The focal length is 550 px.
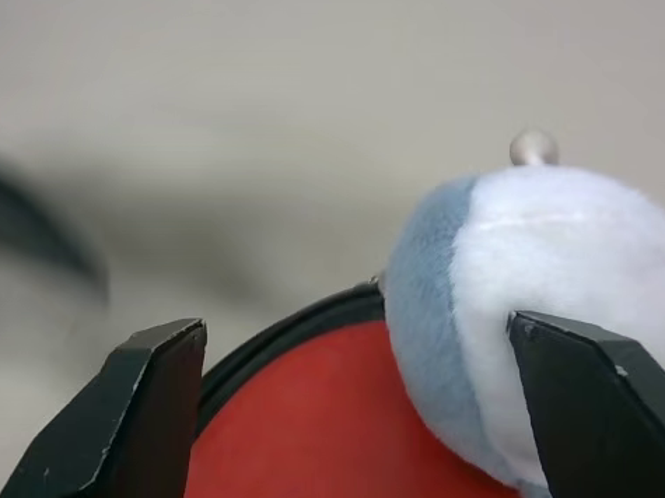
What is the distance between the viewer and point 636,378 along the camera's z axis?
0.074 metres

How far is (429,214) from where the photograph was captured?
0.408ft

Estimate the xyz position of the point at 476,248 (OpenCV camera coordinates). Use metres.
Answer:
(0.028, 0.000, 0.112)

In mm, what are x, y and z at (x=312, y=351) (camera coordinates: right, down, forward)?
(-7, 36, 193)

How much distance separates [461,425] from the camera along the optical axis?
0.120 metres

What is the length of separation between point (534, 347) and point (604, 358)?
19 mm

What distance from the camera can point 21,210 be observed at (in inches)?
6.29

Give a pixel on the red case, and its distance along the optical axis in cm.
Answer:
[315,487], 16.3 cm

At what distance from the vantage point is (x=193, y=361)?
9.5 cm

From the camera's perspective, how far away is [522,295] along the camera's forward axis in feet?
0.353

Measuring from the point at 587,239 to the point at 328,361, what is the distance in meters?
0.101

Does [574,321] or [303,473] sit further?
[303,473]

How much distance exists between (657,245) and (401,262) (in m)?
0.051

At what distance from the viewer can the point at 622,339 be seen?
0.269ft

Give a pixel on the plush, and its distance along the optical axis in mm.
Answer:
(595, 248), 112 mm

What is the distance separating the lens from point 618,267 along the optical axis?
11.2cm

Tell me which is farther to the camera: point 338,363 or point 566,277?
point 338,363

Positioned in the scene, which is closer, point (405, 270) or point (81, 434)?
point (81, 434)
